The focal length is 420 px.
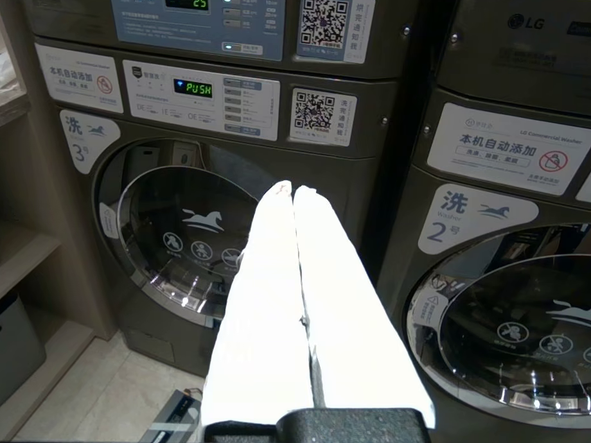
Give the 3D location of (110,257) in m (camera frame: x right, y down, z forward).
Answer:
(-0.479, 0.094, 1.049)

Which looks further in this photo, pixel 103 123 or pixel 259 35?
pixel 103 123

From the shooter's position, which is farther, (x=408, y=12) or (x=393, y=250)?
(x=393, y=250)

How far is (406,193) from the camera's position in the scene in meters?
0.735

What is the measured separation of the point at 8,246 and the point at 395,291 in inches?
38.62

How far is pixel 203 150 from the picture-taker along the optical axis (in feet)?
2.531

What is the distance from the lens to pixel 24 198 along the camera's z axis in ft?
3.348

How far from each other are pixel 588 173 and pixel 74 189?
3.256 feet

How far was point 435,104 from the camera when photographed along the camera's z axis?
0.636m

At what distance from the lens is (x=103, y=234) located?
99.7 centimetres

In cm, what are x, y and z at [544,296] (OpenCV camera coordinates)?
(43.6, 13.3, 78.1)

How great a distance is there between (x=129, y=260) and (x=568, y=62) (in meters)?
0.945

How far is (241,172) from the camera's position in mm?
785

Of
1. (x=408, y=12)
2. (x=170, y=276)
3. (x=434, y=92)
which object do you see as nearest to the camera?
(x=408, y=12)

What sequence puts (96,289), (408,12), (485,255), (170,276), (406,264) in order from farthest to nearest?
(96,289)
(170,276)
(406,264)
(485,255)
(408,12)

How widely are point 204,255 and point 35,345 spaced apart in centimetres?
66.6

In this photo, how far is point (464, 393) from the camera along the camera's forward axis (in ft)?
3.157

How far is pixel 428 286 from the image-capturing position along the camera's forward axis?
2.715ft

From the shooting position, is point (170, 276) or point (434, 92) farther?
point (170, 276)

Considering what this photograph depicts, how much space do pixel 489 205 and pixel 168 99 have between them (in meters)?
0.553

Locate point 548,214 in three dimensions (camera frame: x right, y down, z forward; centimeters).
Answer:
(37.7, -1.1, 66.8)

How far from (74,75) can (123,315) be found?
2.402ft

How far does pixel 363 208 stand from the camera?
2.600 ft
